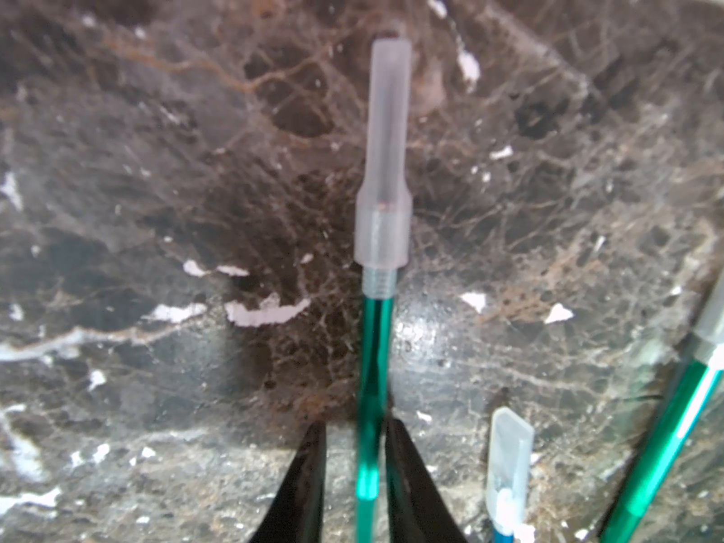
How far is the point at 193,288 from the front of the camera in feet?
0.24

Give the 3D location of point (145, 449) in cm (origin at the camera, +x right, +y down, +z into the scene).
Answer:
(-6.5, 4.9, 9.0)

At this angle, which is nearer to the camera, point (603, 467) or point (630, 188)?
point (630, 188)

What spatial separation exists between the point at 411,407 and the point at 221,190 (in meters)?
0.08

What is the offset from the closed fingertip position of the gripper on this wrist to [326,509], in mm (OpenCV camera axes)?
(-10, 31, 14)

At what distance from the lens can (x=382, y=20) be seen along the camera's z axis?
0.06 meters

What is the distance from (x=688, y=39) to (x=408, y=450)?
0.11 m

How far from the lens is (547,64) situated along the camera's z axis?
6.9 centimetres

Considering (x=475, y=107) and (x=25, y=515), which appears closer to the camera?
(x=475, y=107)

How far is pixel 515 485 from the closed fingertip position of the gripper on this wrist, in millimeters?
57

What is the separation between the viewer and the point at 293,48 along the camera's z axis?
60mm

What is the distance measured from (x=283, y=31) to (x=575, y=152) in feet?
0.24

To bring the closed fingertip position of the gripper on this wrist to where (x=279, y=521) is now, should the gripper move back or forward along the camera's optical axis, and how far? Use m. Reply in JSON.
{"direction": "back", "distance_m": 0.036}

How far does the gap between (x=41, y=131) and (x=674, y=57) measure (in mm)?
140

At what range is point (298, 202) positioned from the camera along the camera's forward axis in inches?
2.80

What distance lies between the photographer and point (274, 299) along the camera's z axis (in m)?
0.08

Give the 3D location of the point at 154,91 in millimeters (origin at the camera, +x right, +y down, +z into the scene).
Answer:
(-42, -34, 59)

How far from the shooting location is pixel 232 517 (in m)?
0.10

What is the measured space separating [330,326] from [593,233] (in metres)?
0.08

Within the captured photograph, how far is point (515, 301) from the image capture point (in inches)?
3.55

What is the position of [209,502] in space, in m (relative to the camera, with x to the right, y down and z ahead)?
(-0.051, 0.071, 0.101)

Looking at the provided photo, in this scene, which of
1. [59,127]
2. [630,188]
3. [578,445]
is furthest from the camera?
[578,445]

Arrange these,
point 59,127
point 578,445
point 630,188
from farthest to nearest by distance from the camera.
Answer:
point 578,445, point 630,188, point 59,127

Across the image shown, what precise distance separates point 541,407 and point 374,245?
0.08 m

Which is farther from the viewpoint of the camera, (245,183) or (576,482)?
(576,482)

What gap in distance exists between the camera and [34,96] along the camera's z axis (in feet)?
0.19

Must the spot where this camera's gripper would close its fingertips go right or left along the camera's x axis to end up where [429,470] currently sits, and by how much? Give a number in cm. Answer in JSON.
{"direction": "right", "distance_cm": 2.7}
